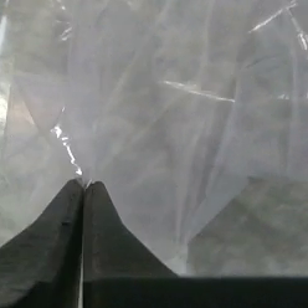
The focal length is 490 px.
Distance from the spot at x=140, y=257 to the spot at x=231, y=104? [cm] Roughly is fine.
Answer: Roughly 16 cm.
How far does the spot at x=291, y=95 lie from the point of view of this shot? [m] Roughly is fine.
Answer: I'd say 0.24 m.
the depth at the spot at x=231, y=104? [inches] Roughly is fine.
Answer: 9 in, roughly.
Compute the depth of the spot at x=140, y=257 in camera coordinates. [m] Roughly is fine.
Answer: 0.09 m.
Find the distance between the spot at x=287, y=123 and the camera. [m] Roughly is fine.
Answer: Its depth is about 0.24 m.
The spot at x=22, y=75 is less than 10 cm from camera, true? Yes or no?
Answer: no
